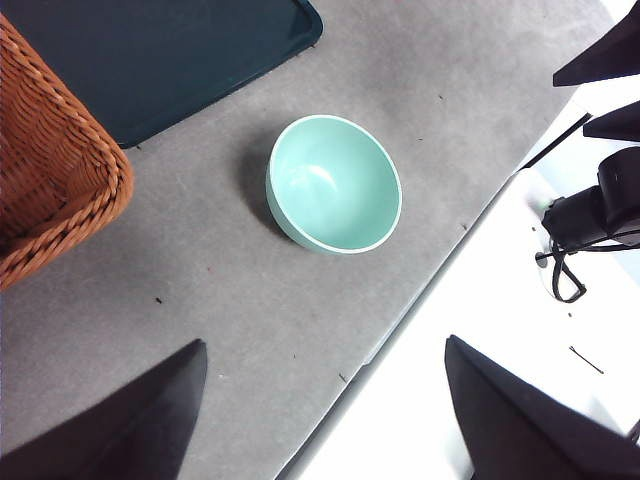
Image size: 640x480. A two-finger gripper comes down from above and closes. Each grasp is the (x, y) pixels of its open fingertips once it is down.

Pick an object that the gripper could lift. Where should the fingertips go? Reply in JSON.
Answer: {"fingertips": [[262, 232], [286, 203]]}

